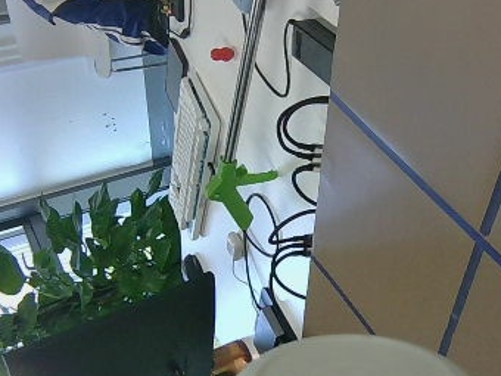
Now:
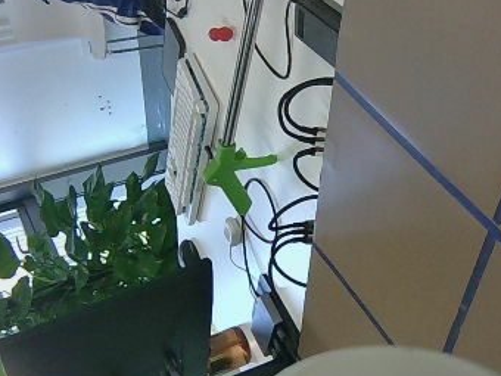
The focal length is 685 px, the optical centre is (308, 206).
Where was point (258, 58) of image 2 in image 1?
[258, 77]
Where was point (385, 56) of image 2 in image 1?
[376, 77]
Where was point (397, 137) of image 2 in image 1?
[389, 153]
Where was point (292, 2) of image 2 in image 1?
[290, 23]
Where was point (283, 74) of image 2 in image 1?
[282, 92]
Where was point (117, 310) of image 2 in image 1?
[121, 323]
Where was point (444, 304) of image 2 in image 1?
[436, 313]
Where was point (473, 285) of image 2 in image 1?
[463, 294]
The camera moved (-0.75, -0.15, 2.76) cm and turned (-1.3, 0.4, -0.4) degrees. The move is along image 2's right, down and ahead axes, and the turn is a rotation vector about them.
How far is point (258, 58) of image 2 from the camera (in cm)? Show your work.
In image 1: (258, 77)
Lens distortion: small
Without the rotation = (258, 77) rotated by (1.3, -0.4, 0.4) degrees = (254, 60)
Parallax in x = 254 − 258 = -4 px, too small to triangulate
Estimated depth ≈ 98.5 cm
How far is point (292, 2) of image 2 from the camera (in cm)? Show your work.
In image 1: (290, 23)
Lens distortion: small
Without the rotation = (290, 23) rotated by (1.3, -0.4, 0.4) degrees = (286, 6)
Parallax in x = 286 − 292 = -6 px, too small to triangulate
Estimated depth ≈ 84.4 cm
